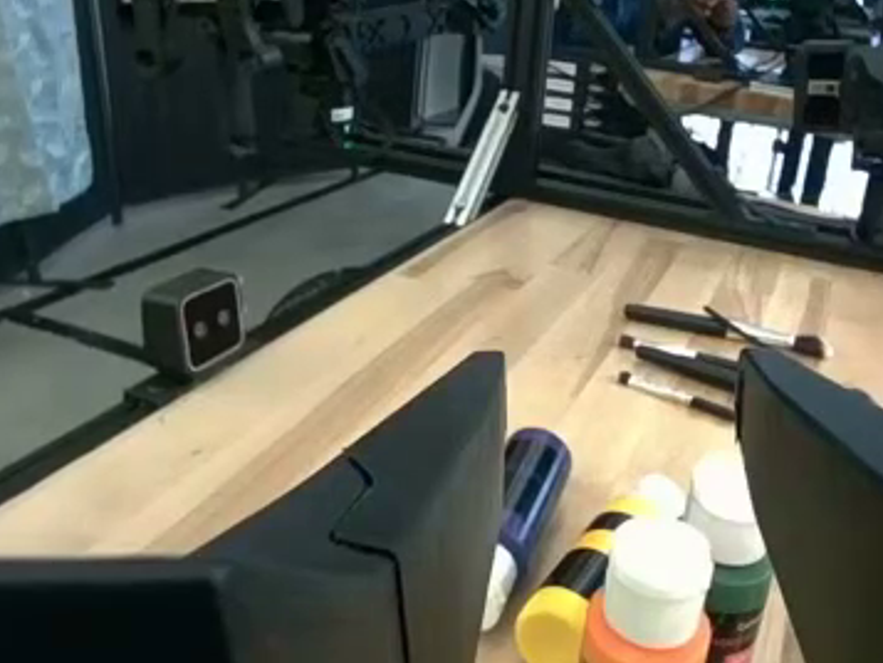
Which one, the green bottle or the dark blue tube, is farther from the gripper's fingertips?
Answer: dark blue tube
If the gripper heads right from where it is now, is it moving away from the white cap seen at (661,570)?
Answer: Nope.
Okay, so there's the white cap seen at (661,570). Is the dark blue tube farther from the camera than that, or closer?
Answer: farther
